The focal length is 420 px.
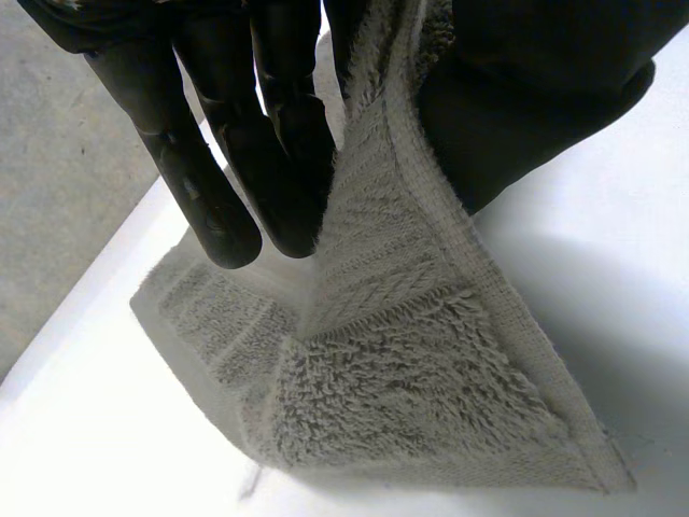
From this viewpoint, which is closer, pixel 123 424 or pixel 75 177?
pixel 123 424

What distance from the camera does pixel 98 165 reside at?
23.95 inches

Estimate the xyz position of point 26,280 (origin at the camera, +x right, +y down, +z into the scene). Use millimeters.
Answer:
(-452, 26, 592)

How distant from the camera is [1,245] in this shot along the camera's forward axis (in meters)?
0.567

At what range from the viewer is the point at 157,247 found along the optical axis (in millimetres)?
441

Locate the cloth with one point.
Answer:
[408, 378]

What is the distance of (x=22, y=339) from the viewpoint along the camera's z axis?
23.92 inches

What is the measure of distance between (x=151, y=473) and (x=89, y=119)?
0.534 m

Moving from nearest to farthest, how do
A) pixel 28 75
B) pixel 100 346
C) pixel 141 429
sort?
pixel 141 429, pixel 100 346, pixel 28 75

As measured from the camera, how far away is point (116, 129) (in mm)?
611

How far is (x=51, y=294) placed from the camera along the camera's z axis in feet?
2.016

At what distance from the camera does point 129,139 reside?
24.55 inches

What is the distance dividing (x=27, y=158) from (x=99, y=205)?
0.102 m

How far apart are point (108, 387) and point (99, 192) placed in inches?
15.44

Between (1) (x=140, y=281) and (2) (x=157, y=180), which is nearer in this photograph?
(1) (x=140, y=281)

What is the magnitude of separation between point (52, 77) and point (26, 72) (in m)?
0.027

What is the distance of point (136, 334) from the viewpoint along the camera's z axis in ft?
1.143

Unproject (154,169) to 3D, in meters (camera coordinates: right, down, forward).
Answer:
(-0.296, -0.143, 0.652)
